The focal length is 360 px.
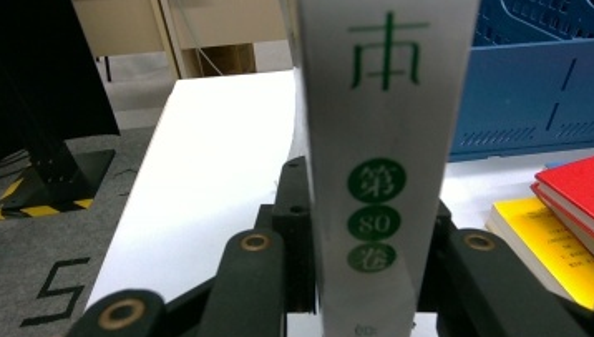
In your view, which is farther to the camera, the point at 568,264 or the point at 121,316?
the point at 568,264

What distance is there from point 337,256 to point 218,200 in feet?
0.726

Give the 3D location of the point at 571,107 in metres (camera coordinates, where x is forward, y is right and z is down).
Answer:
(0.268, 0.217, -0.048)

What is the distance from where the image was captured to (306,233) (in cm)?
8.0

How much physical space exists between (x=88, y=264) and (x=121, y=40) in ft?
3.075

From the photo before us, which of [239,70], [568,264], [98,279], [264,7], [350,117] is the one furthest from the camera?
[239,70]

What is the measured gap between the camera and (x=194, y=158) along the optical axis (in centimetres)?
32.1

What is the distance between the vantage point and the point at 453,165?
0.949ft

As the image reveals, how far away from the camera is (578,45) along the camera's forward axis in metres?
0.237

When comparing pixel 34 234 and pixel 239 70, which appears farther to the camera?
pixel 239 70

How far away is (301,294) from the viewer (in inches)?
3.17

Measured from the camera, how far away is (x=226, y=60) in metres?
1.880

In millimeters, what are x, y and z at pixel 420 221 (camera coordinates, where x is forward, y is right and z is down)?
(61, 21, 9)

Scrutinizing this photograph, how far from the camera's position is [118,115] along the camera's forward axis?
5.974 feet

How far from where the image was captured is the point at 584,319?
59mm

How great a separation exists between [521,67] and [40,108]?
1.427m

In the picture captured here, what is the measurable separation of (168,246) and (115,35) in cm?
154.9

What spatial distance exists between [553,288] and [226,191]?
21.9cm

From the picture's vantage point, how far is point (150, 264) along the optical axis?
23.2cm

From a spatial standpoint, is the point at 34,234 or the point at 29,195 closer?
the point at 34,234

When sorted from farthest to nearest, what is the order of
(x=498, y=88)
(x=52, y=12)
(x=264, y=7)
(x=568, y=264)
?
1. (x=264, y=7)
2. (x=52, y=12)
3. (x=498, y=88)
4. (x=568, y=264)

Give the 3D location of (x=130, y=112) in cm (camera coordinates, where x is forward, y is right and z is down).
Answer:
(184.5, -83.7, -28.5)

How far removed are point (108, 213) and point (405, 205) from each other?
1.357 meters
